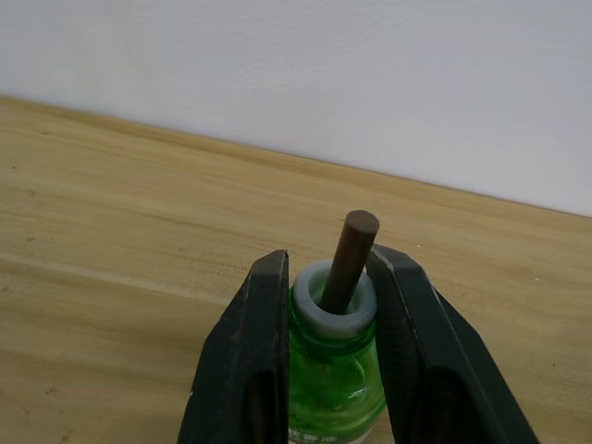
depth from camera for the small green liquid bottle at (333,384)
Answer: about 8.8 centimeters
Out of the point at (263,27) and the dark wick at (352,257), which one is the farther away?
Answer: the point at (263,27)
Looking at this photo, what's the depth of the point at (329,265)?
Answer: about 9.0 centimeters
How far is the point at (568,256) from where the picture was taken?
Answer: about 20.3 centimeters
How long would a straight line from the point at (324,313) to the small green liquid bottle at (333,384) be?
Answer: about 1.9 centimeters
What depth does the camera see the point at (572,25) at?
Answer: about 15.8 centimeters
